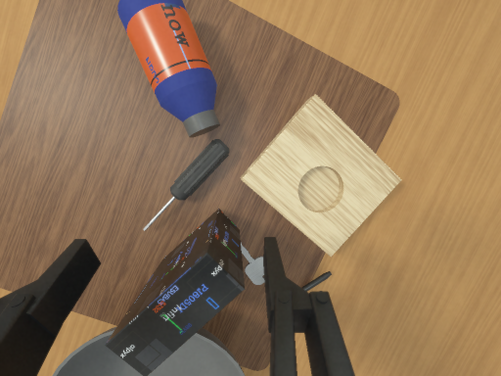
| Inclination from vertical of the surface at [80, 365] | 34 deg |
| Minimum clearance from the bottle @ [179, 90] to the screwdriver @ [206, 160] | 0.8 centimeters |
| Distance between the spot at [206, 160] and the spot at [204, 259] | 10.7 centimeters |
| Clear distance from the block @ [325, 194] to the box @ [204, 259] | 3.9 centimeters |
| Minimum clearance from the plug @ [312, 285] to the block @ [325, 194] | 2.9 centimeters |
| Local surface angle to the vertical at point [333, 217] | 90 deg |
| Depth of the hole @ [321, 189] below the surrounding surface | 1.0 centimeters |
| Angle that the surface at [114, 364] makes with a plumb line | 57 deg |
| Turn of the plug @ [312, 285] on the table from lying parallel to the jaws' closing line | 32 deg |
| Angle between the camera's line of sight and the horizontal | 81 deg |
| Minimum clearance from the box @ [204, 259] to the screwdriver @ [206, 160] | 2.9 centimeters |
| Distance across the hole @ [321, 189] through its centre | 4.6 centimeters |
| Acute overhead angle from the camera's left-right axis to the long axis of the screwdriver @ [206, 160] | 46 deg |
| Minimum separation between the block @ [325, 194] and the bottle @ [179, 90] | 4.7 centimeters |
